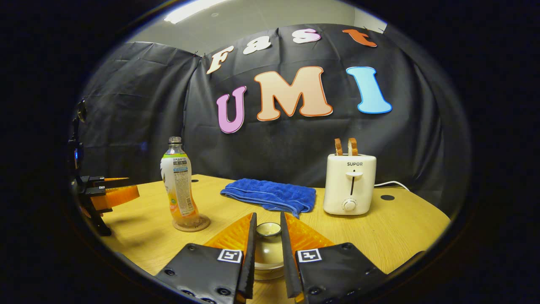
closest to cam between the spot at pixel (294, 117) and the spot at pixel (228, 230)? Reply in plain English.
That's the spot at pixel (228, 230).
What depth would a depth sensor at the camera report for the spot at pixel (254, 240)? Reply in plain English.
Around 3.4 in.
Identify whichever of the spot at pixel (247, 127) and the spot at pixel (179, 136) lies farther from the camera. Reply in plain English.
The spot at pixel (179, 136), it's more distant.
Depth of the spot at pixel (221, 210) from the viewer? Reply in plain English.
Maybe 13.3 in.
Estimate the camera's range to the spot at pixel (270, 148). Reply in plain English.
27.4 in, roughly.
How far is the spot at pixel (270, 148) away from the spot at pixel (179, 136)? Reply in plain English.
That's roughly 29.1 in.
